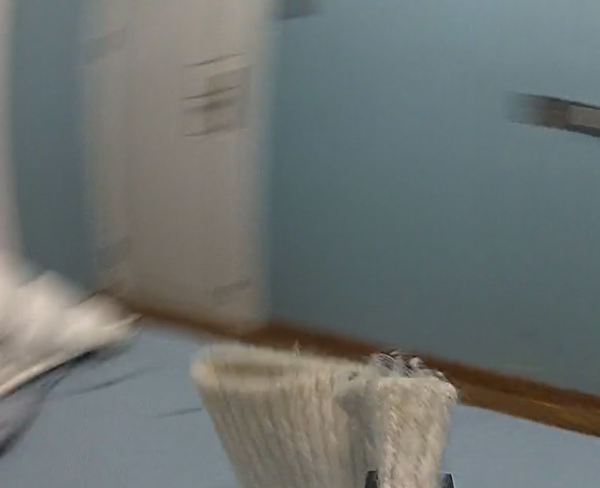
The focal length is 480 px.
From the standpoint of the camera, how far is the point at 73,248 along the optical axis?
2.078 meters

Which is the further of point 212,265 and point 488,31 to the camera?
point 212,265

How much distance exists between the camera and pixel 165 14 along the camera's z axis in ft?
5.311

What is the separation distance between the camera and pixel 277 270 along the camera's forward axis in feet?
5.900

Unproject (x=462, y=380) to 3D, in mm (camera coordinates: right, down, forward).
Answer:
(568, 473, 1553)

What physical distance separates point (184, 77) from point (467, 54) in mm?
989

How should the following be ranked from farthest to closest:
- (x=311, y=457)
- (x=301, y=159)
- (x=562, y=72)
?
1. (x=301, y=159)
2. (x=562, y=72)
3. (x=311, y=457)

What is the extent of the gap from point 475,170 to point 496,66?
0.330 metres

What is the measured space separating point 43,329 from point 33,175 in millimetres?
1334

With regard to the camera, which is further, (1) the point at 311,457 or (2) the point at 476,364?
(2) the point at 476,364

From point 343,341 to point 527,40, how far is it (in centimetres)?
122.5

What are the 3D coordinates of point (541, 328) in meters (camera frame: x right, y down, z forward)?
(0.787, 0.259, 1.401)

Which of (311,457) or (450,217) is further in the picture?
(450,217)

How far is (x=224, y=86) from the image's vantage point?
1621 mm

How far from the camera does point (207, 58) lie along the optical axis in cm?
161.3

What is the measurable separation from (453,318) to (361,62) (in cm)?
90.6

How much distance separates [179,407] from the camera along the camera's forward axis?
0.663m

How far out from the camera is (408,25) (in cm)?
131.8

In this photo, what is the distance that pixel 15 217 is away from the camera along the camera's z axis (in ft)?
5.713

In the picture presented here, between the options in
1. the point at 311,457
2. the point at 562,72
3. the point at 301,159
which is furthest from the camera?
the point at 301,159

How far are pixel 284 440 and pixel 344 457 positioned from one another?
0.061ft

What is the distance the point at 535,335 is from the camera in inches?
55.77

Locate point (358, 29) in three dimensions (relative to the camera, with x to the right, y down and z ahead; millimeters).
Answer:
(143, -683, 1391)
